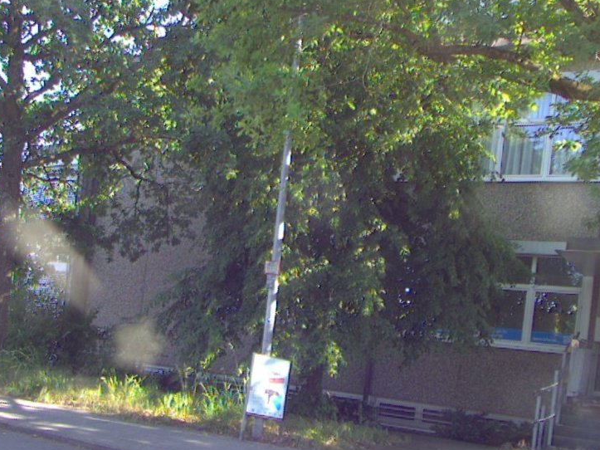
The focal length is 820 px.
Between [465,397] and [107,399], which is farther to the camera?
[465,397]

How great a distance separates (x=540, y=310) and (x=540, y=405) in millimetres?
6948

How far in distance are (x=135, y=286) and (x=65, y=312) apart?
21.3 ft

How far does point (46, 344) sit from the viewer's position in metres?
17.1

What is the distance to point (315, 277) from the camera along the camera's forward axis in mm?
13974

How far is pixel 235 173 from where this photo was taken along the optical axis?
42.6ft

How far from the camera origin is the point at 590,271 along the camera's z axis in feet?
62.0

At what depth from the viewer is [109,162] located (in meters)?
23.2

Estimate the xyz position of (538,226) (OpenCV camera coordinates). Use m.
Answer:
(5.42, 0.08, 19.53)

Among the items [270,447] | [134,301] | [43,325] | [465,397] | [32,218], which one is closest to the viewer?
[270,447]

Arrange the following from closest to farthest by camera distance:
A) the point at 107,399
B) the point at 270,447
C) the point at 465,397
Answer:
1. the point at 270,447
2. the point at 107,399
3. the point at 465,397

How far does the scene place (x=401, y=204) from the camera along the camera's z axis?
16493 mm

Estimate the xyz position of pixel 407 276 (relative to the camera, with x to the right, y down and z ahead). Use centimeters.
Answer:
(198, 94, 1559)

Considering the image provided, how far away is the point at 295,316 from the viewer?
46.1 ft

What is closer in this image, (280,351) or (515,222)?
(280,351)

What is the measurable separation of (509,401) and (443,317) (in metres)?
4.98

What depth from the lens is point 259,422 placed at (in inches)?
468

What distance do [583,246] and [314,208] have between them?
17.2 feet

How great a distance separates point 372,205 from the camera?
578 inches

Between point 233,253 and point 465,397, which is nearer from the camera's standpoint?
point 233,253

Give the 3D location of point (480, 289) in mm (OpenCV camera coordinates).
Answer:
(3228, 1142, 15106)

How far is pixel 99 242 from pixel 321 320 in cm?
949

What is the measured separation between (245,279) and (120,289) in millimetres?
11161
